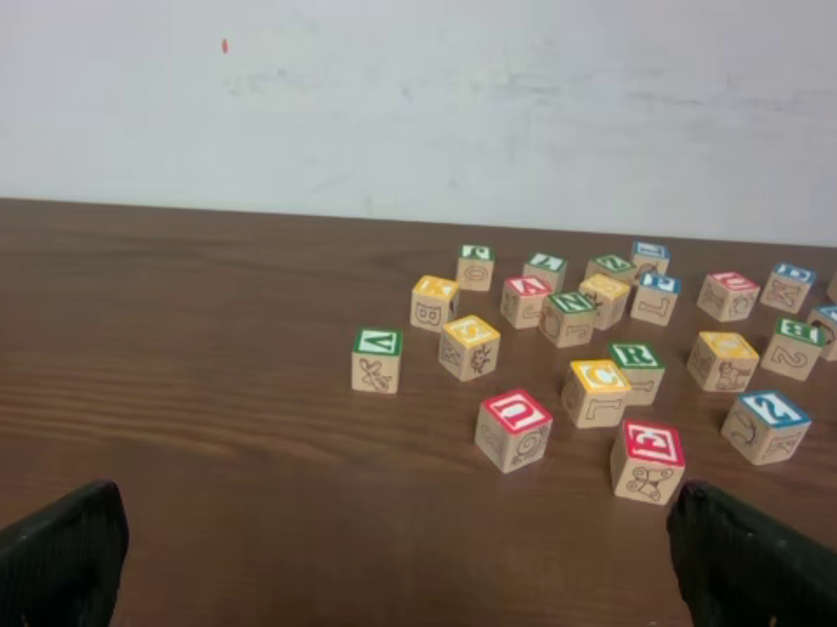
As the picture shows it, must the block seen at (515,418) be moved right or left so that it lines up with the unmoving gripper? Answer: Left
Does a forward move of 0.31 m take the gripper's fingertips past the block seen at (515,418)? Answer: Yes
